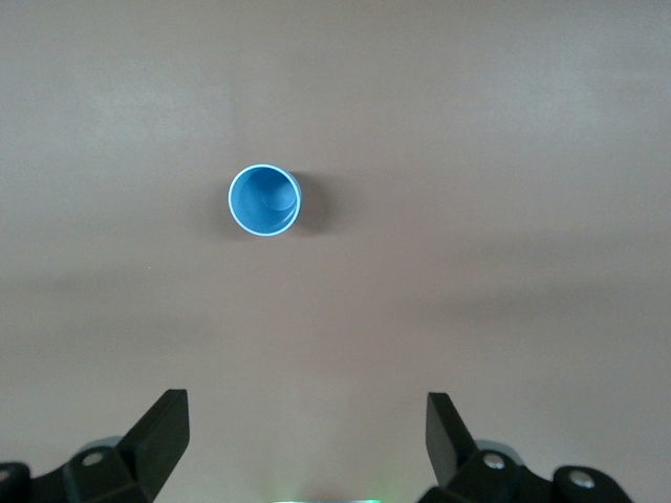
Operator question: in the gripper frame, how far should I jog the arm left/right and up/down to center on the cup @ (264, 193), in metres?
left 0.083 metres / up 0.095 metres
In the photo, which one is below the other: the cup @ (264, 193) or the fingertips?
the fingertips
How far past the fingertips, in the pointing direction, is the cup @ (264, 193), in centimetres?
approx. 39.1 centimetres
